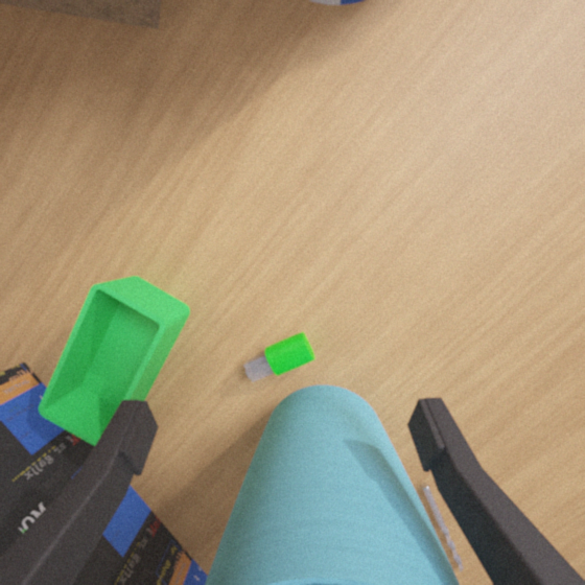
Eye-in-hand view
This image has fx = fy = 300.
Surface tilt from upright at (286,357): 89 deg
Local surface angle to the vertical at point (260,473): 4 deg
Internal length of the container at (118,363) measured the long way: 8.1 cm
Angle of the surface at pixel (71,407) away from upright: 0 deg
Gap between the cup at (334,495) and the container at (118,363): 7.1 cm
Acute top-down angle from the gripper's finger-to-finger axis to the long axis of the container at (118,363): 60 deg
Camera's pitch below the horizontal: 78 deg
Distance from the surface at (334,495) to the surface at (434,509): 13.7 cm
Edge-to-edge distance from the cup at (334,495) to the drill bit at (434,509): 3.1 cm
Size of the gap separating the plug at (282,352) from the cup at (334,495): 1.6 cm
